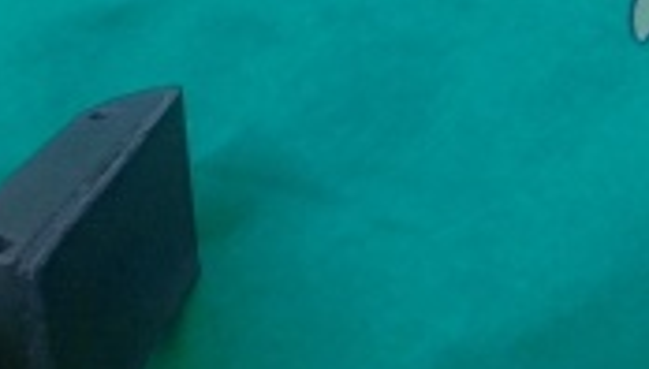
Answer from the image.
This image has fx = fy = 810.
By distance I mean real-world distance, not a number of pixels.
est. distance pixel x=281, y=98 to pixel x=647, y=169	4.5 cm
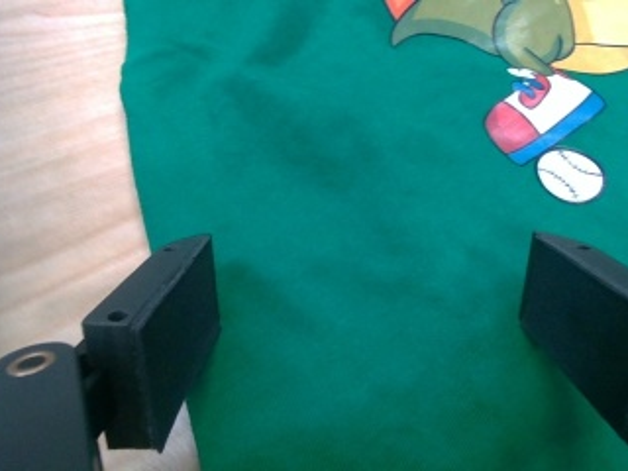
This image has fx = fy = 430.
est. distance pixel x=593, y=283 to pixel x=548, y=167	5.0 cm
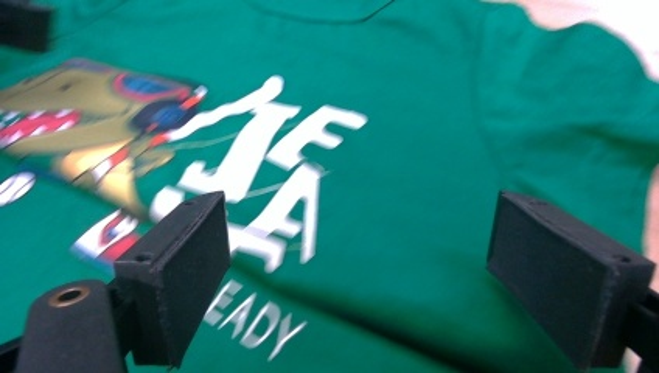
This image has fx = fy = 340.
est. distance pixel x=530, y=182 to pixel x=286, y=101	12.8 cm
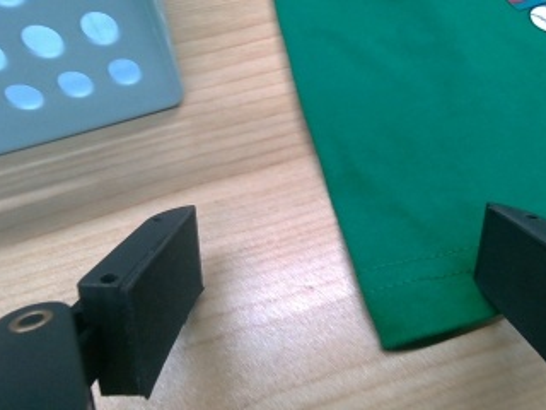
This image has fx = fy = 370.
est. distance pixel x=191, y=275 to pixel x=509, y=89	12.9 cm
